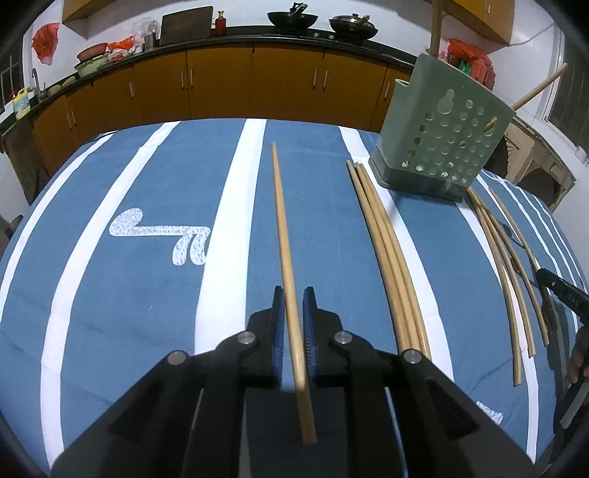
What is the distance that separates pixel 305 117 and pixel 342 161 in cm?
119.5

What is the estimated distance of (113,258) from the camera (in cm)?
12.9

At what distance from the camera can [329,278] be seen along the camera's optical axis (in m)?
0.14

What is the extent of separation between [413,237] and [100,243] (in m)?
0.27

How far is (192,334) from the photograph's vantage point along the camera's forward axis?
0.11 meters

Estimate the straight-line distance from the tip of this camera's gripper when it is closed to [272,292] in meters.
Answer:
0.01

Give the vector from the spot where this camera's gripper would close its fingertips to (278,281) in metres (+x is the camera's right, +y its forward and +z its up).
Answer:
(-0.009, 0.008, 0.009)

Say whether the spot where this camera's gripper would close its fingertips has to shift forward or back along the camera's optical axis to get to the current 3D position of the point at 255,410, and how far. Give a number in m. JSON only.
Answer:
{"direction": "back", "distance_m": 0.042}

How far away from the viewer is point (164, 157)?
0.701 ft

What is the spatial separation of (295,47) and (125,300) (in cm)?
131.4

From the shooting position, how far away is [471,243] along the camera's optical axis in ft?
0.61

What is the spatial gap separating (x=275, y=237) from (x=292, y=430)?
0.408ft

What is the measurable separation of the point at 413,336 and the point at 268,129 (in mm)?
276

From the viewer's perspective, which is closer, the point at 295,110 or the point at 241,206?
the point at 241,206

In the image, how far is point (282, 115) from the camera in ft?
3.99

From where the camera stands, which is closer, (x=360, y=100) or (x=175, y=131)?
(x=175, y=131)

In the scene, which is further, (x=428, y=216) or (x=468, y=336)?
(x=428, y=216)

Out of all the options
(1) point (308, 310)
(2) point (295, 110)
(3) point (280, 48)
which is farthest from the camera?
(2) point (295, 110)

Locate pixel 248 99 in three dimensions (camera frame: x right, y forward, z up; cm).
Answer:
(-26.4, 111.3, 82.0)

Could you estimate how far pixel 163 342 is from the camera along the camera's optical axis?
4.04 inches

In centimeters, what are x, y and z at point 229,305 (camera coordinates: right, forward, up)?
(-3.7, 12.4, -3.8)

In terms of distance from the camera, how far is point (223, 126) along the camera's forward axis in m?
0.27

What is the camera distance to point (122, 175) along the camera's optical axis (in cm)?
19.0

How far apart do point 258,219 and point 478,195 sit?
0.33 meters

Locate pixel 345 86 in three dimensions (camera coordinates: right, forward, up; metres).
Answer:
(0.300, 1.064, 0.890)

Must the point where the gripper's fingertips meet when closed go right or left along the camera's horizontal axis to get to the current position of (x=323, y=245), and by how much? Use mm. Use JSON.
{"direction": "right", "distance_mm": 21}

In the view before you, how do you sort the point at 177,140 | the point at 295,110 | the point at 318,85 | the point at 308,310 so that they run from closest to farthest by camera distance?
the point at 308,310, the point at 177,140, the point at 318,85, the point at 295,110
